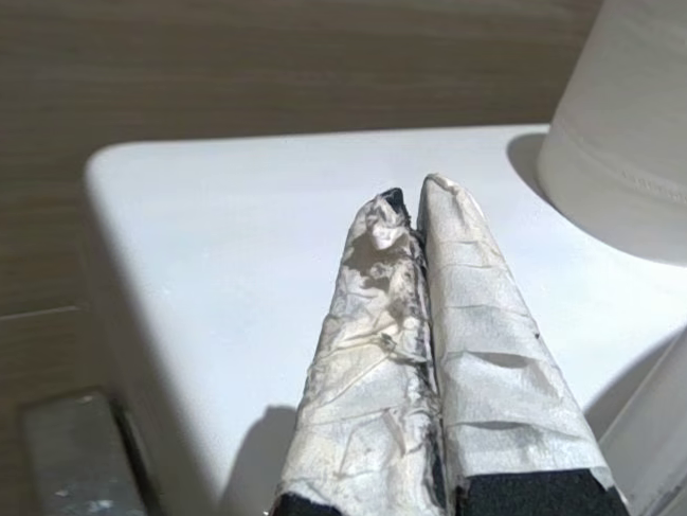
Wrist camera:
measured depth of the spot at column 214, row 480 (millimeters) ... 177
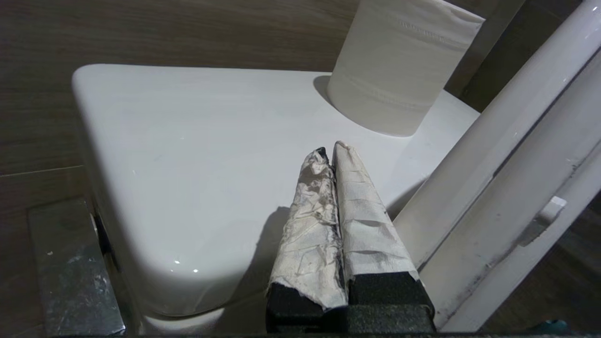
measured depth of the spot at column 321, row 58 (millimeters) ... 573
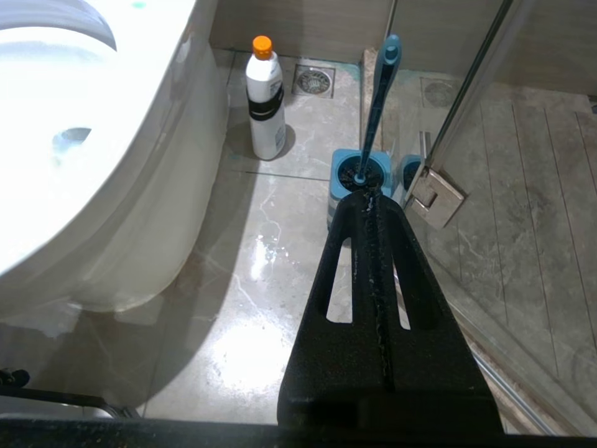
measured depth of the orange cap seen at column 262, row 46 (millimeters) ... 673
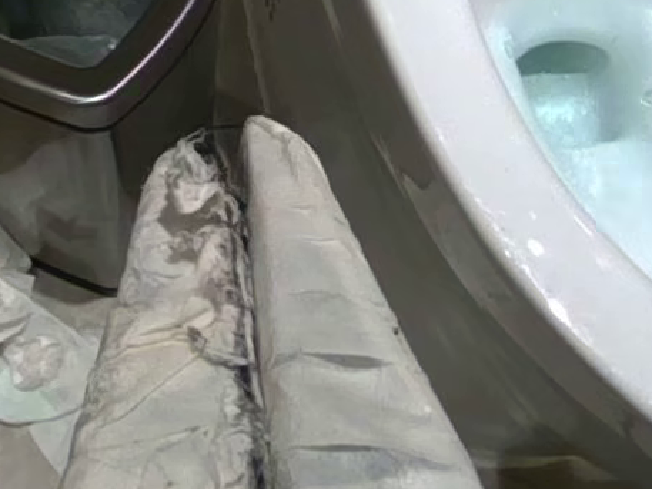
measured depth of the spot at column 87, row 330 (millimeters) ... 787
